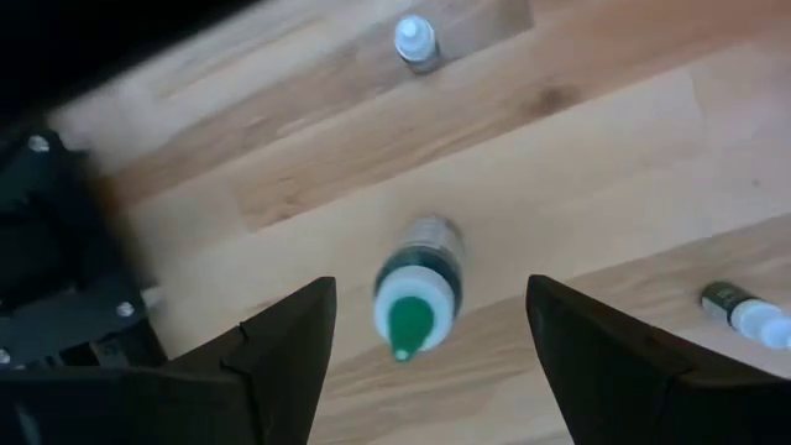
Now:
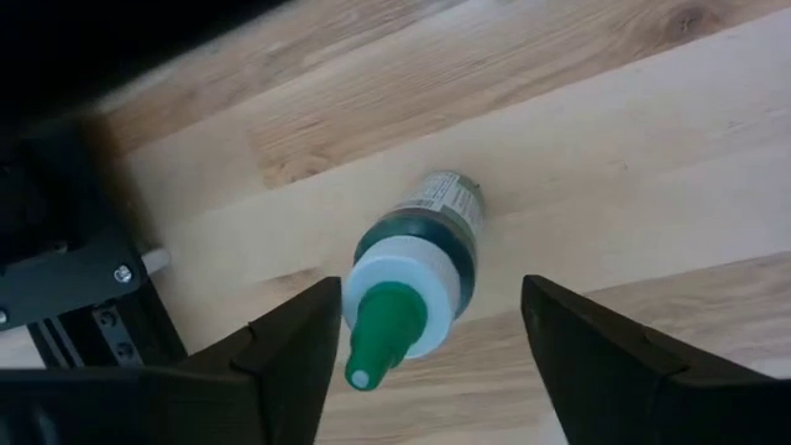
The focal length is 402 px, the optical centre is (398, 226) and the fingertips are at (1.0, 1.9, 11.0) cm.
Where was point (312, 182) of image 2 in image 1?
[286, 224]
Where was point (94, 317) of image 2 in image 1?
[94, 350]
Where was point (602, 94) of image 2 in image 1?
[501, 151]
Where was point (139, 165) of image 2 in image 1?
[139, 216]
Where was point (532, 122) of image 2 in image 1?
[453, 172]
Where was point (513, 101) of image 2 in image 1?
[438, 157]
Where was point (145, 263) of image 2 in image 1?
[144, 299]
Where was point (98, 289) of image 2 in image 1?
[100, 324]
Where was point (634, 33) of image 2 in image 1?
[518, 109]
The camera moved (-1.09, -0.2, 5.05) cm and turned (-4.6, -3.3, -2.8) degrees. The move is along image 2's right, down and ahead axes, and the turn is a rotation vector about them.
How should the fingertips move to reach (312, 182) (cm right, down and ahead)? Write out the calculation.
Same point in image 1: (286, 224)
Lens distortion: small
Without the rotation = (286, 224) rotated by (4.6, 3.3, 2.8) degrees = (311, 187)
Parallax in y = 187 - 182 = 5 px, too small to triangulate
Depth ≈ 20.4 cm
Right of the camera = (x - centre x) · depth / focal length = (312 - 398) · 20.4 / 402 = -4.4 cm
Down from the camera = (y - centre y) · depth / focal length = (182 - 226) · 20.4 / 402 = -2.2 cm
Offset = (right, down, depth) - fingertips = (-4.4, -2.2, 20.4) - (1.0, 1.9, 11.0) = (-5.4, -4.1, 9.4) cm
Would closing now pinch that exact spot? no
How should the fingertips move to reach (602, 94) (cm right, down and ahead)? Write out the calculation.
Same point in image 1: (501, 151)
Lens distortion: small
Without the rotation = (501, 151) rotated by (4.6, 3.3, 2.8) degrees = (533, 121)
Parallax in x = 533 - 602 = -69 px
Pixels from centre = 533 - 398 = 135 px
Depth = (focal length · move right - pixels from centre · move ahead) / parallax = (402 · (-1.09) - 135 · 5.05) / (-69) = (-438.18 - 681.75) / (-69) = -1119.93 / (-69) = 16.2 cm
Right of the camera = (x - centre x) · depth / focal length = (602 - 398) · 16.2 / 402 = 8.2 cm
Down from the camera = (y - centre y) · depth / focal length = (94 - 226) · 16.2 / 402 = -5.3 cm
Offset = (right, down, depth) - fingertips = (8.2, -5.3, 16.2) - (1.0, 1.9, 11.0) = (7.2, -7.2, 5.2) cm
Would closing now pinch that exact spot? no
